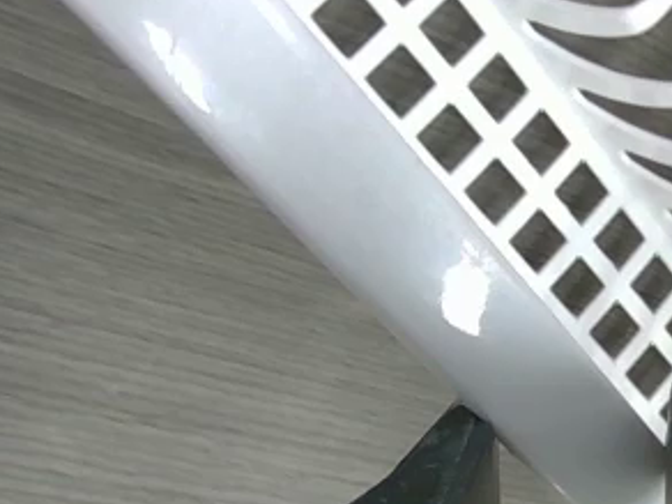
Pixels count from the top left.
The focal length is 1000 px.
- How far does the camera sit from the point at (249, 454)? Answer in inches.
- 10.9 inches
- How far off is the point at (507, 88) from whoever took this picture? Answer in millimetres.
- 272 millimetres
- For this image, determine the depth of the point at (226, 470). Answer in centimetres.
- 27.6 centimetres
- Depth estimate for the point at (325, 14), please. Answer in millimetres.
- 259 millimetres
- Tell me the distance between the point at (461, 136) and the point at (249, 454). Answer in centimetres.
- 10.2 centimetres
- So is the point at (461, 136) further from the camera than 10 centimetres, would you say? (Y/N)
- Y
